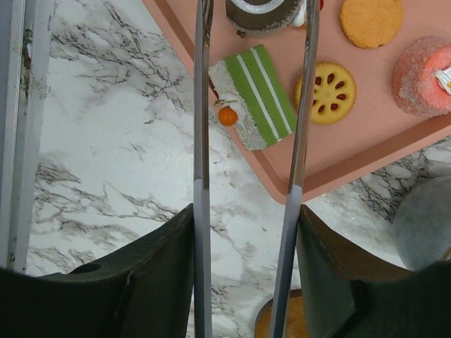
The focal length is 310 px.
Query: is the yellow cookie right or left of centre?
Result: right
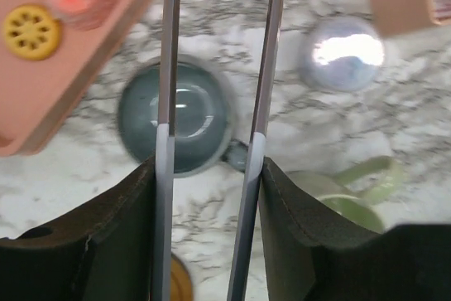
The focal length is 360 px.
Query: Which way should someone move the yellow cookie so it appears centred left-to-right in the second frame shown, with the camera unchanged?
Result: right
